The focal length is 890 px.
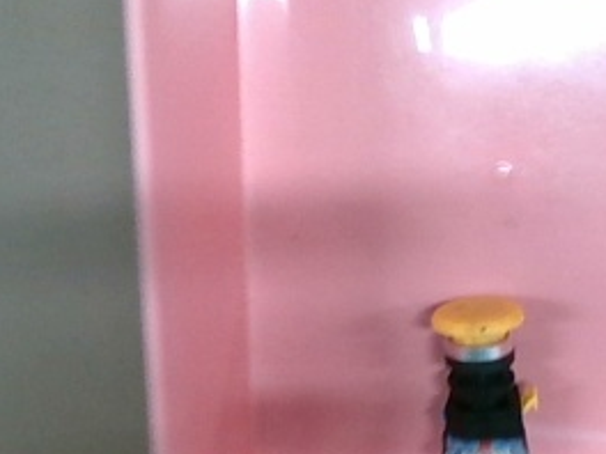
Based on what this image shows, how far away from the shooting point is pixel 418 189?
0.378 m

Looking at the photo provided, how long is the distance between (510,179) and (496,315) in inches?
2.33

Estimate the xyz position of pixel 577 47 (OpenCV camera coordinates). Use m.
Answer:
(0.111, -0.073, 0.356)

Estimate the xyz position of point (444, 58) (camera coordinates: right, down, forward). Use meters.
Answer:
(0.058, -0.069, 0.367)

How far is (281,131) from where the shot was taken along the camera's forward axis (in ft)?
1.262

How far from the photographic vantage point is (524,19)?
0.358m

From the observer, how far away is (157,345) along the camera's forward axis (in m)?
0.304

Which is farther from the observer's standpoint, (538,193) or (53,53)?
(53,53)

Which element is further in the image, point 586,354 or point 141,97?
point 586,354

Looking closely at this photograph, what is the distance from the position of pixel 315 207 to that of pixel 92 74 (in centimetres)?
10.7

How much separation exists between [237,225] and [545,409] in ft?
0.515

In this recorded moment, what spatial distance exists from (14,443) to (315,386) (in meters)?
0.144

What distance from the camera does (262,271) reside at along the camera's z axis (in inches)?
15.58

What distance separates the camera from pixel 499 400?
0.361 meters

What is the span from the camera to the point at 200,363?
1.123ft

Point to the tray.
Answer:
(193, 324)

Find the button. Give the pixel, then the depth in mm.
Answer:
[483,397], 356 mm

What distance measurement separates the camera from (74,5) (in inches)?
15.37
